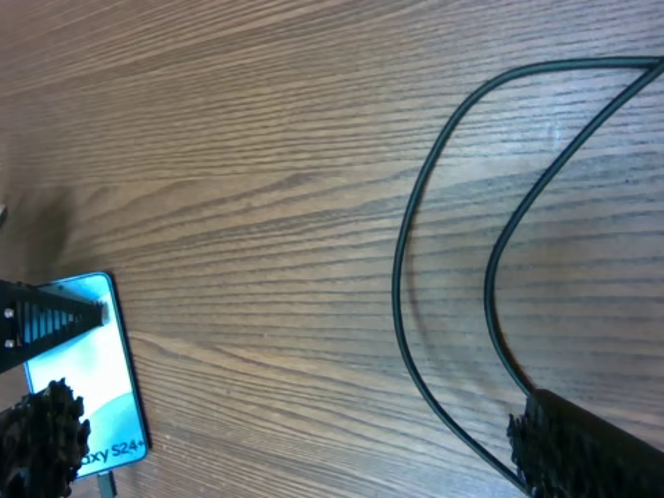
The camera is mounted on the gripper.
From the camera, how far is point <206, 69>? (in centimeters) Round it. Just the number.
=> 30
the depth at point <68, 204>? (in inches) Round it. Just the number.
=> 15
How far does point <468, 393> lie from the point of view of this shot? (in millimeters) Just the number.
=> 251
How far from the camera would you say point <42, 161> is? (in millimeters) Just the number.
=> 384
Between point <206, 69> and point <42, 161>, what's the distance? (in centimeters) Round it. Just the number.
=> 20
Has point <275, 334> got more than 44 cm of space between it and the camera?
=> No.
